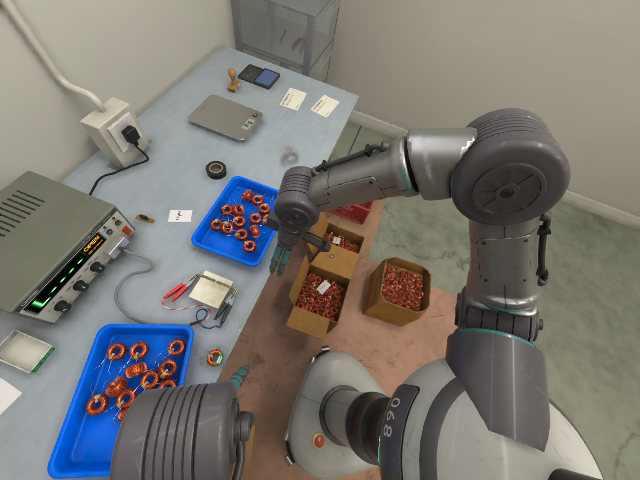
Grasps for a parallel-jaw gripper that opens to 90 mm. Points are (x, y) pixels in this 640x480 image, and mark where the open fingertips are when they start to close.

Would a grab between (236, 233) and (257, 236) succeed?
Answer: No

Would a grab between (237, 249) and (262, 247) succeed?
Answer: Yes

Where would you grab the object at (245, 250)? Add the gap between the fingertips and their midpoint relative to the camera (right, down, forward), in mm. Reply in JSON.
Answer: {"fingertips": [[238, 250], [260, 246]], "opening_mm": 60, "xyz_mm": [-198, 24, 751]}

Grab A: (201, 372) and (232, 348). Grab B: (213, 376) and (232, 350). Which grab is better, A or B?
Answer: A

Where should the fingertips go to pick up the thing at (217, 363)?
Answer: [[208, 371], [223, 345]]

